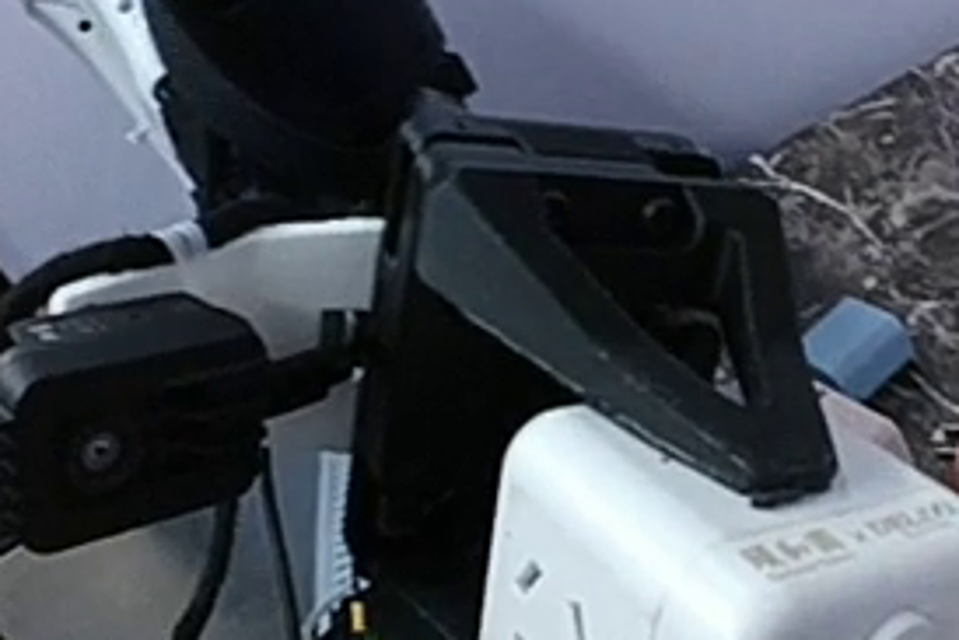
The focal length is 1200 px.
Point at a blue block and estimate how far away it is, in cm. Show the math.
Pixel: (862, 347)
Edge pixels: (824, 313), (891, 379)
Apparent span = √((891 − 824)² + (379 − 313)²) = 94 px
Actual span ≈ 4.3 cm
Distance = focal length × actual span / apparent span = 1200 × 4.3 / 94 = 54.9 cm
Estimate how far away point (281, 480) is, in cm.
70.2
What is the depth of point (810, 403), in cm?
17.4
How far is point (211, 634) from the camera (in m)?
0.61
